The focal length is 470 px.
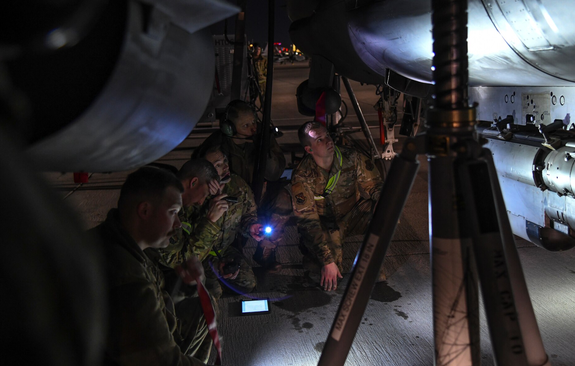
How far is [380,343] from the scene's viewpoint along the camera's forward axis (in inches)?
93.4

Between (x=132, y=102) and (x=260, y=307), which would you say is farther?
(x=260, y=307)

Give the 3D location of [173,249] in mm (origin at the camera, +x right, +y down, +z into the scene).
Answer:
(-634, 369, 2599)

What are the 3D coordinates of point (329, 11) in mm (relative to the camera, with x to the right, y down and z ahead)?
(279, -1143, 3122)

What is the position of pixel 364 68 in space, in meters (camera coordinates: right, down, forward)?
(0.56, -0.83, 3.37)

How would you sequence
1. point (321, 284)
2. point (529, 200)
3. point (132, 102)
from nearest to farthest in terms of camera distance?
1. point (132, 102)
2. point (529, 200)
3. point (321, 284)

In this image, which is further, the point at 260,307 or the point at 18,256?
the point at 260,307

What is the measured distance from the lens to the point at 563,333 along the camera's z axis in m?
2.34

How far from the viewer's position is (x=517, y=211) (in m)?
2.68

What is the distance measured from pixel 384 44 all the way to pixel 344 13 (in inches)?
21.4

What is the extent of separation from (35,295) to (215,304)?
80.4 inches

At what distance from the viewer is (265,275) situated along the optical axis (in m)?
3.31

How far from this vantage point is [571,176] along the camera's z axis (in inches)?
83.9

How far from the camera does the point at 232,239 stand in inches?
124

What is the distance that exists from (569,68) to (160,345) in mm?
1740

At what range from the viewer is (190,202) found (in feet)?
8.44

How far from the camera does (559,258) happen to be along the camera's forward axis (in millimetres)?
3265

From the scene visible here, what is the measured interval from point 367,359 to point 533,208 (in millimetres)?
1221

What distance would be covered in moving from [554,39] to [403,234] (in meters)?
2.55

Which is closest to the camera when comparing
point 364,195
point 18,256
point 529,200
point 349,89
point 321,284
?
point 18,256

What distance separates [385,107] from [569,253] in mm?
3219

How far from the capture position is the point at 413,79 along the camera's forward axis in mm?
2635

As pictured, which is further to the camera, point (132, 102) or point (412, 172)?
point (412, 172)
